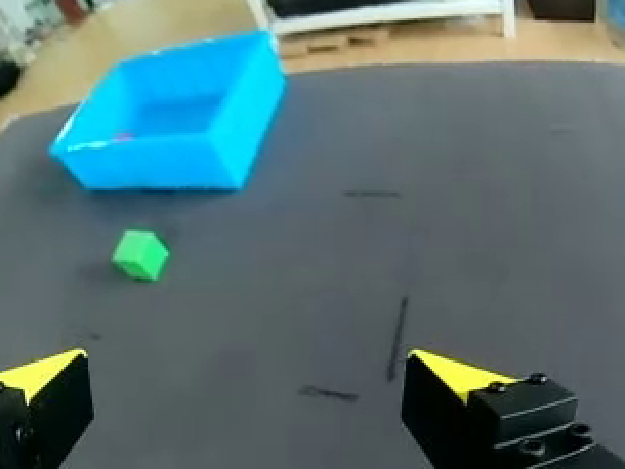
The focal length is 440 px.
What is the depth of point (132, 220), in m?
0.429
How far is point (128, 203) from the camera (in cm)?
44.8
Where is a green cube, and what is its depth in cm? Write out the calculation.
Pixel: (138, 257)
Edges: (116, 242), (164, 266)
Apparent size = √((164 - 116)² + (266 - 242)²) = 54 px
Real size ≈ 4.7 cm
Depth = focal length · real size / apparent size = 440 · 4.7 / 54 = 38.3 cm
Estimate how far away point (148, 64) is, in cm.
50.9
